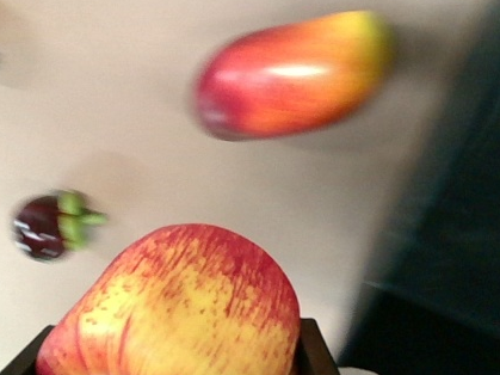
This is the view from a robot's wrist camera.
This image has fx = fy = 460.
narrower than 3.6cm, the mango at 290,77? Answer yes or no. no
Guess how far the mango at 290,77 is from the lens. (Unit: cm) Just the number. 24.8
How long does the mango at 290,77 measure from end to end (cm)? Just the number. 11.6
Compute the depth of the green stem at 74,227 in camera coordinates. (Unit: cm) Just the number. 40.6
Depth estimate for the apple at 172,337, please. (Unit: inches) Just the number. 4.2
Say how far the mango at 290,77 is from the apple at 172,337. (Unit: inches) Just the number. 6.8
